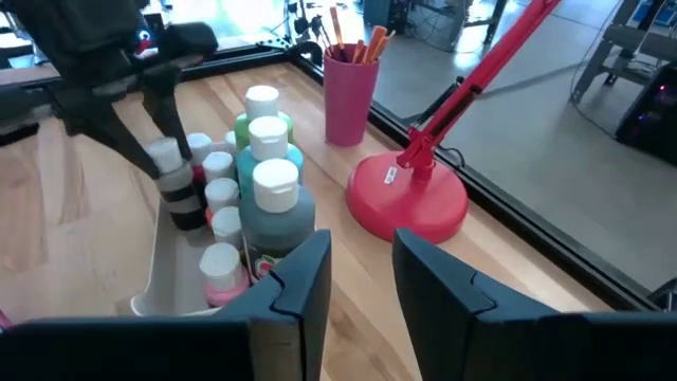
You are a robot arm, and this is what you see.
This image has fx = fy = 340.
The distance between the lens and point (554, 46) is 339 centimetres.
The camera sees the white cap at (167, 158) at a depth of 29 centimetres.
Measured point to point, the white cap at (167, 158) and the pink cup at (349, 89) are 25 centimetres apart.
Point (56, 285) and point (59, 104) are 18 centimetres apart.
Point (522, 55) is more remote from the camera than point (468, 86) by 283 centimetres.
